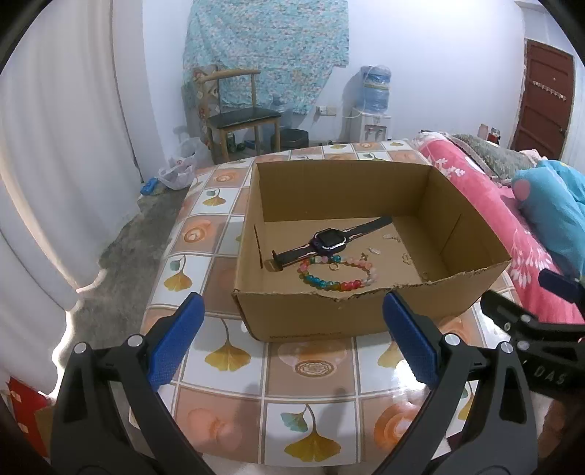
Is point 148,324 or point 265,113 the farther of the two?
point 265,113

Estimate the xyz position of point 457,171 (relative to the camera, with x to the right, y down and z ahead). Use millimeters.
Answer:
(453, -171, 485)

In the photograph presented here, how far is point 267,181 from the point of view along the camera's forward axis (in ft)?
1.080

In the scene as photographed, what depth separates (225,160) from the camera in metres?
1.192

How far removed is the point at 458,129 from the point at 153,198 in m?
2.742

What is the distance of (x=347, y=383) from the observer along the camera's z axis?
19.2 cm

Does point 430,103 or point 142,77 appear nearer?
point 142,77

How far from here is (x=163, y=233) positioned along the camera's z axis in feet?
3.447

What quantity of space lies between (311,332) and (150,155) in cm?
164.7

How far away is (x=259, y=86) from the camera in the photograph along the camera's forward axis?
1.508 m

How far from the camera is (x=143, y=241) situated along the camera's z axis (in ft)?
3.302

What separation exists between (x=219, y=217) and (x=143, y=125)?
1.349m

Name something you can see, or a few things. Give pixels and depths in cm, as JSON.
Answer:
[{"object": "cardboard box", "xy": [369, 318], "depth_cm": 19.3}, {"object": "tiled bench", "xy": [311, 369], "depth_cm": 20.6}]

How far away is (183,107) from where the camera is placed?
147.6cm

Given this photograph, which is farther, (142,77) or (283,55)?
(283,55)

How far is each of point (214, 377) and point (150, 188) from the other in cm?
152.5

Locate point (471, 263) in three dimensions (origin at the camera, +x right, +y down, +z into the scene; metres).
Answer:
(0.243, 0.043, 0.236)

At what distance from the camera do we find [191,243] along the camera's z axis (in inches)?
13.53
